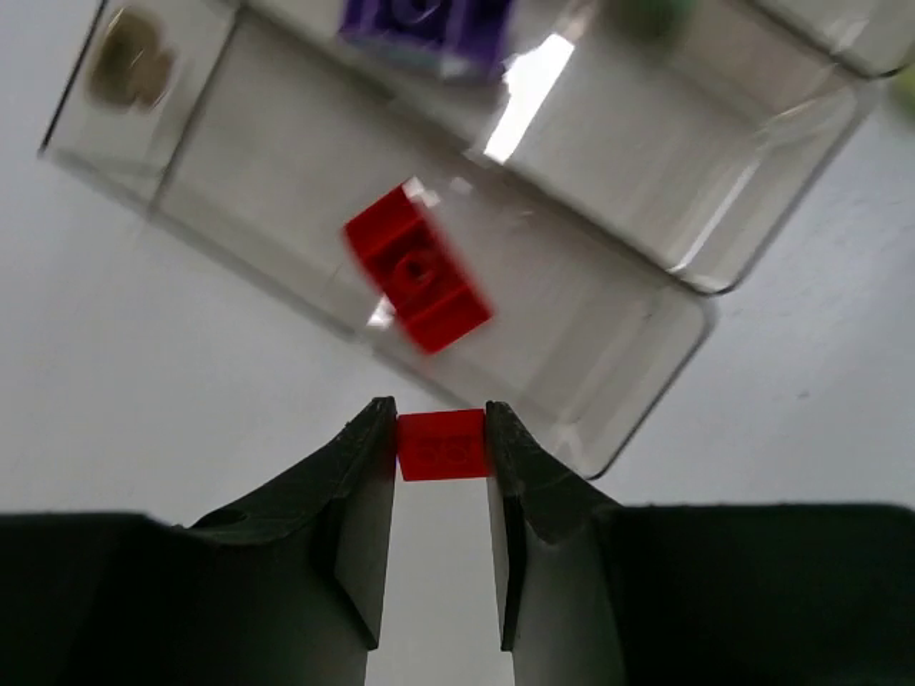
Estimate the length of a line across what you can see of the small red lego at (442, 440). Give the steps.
Physical size ≈ 1.8 cm
Edge pixels: (440, 412), (445, 479)
Size in the image = √((445 - 440)² + (479 - 412)²) = 67 px
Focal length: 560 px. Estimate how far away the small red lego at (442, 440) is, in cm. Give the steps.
Distance = focal length × physical size / size in the image = 560 × 1.8 / 67 = 15.0 cm
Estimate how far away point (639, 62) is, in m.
0.226
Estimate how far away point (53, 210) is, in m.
0.259
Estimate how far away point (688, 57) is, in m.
0.224
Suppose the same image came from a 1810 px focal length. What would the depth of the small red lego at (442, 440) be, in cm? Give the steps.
Distance = focal length × physical size / size in the image = 1810 × 1.8 / 67 = 48.6 cm
